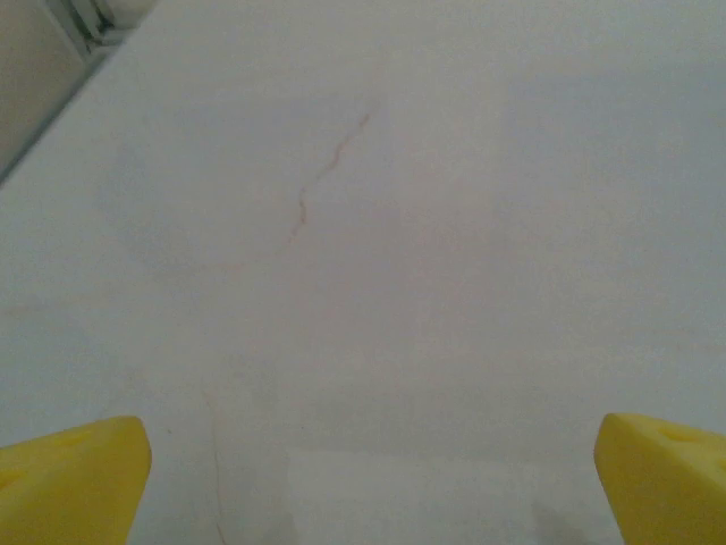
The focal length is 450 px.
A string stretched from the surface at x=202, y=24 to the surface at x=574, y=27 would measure 0.269 meters.
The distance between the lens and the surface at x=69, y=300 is 0.192 meters.
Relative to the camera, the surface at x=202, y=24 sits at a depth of 0.345 meters.
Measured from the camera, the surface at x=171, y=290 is 0.187 meters away.
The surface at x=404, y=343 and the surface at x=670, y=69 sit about 0.208 meters from each other.
